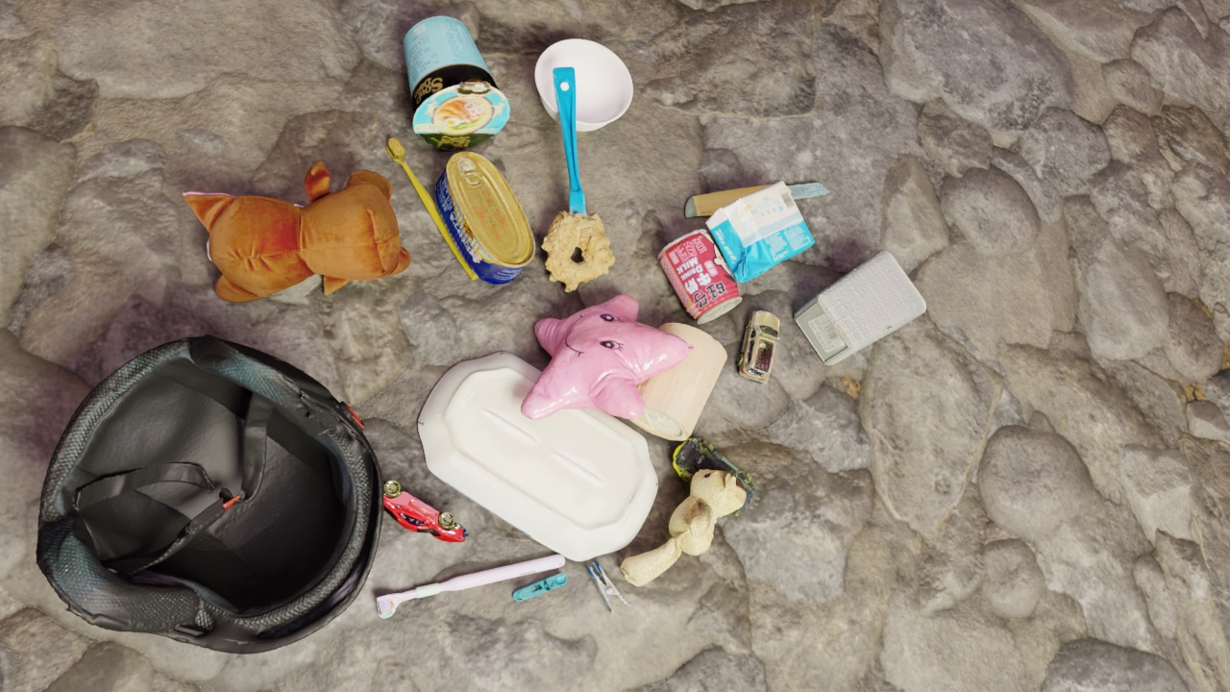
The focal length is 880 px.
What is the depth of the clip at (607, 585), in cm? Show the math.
Opposite edges: (593, 559), (624, 604)
True span across the line of sight ≈ 5.6 cm
Span in the image = √((624 - 593)² + (604 - 559)²) = 55 px
Distance = focal length × true span / span in the image = 880 × 5.6 / 55 = 89.6 cm
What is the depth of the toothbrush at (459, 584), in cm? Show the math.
Opposite edges: (376, 609), (561, 556)
True span across the line of sight ≈ 19.0 cm
Span in the image = √((561 - 376)² + (609 - 556)²) = 192 px
Distance = focal length × true span / span in the image = 880 × 19.0 / 192 = 87.1 cm
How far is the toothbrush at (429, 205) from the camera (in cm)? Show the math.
Opposite edges: (388, 138), (473, 280)
True span across the line of sight ≈ 18.6 cm
Span in the image = √((473 - 388)² + (280 - 138)²) = 165 px
Distance = focal length × true span / span in the image = 880 × 18.6 / 165 = 99.2 cm
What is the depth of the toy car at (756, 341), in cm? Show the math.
Opposite edges: (767, 311), (750, 380)
True span across the line of sight ≈ 8.4 cm
Span in the image = √((767 - 750)² + (380 - 311)²) = 71 px
Distance = focal length × true span / span in the image = 880 × 8.4 / 71 = 104.1 cm
